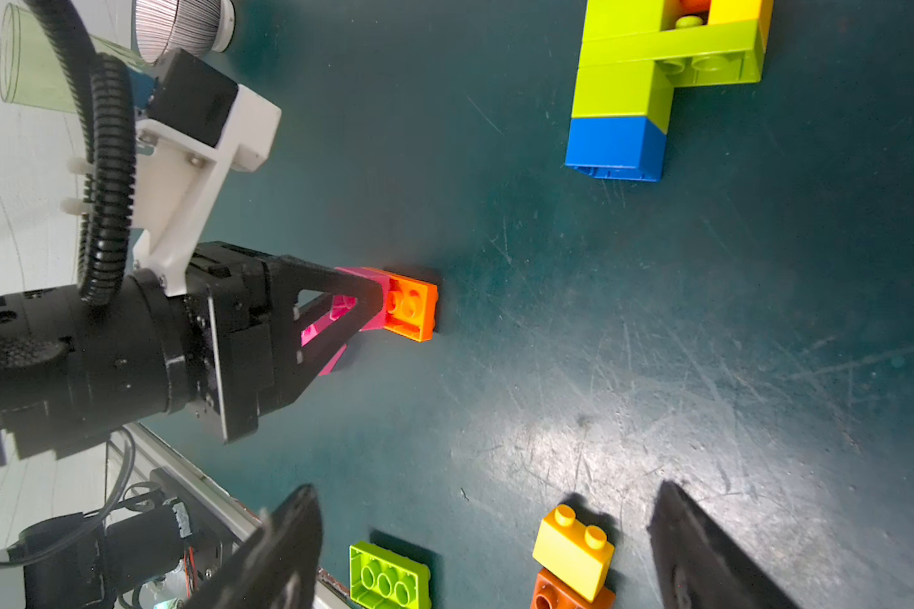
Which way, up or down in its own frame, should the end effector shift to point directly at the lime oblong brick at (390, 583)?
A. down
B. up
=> A.
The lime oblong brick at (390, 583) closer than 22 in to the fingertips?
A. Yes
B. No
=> A.
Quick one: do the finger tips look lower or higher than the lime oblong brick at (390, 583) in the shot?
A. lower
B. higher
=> B.
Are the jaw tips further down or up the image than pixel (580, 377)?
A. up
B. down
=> B.
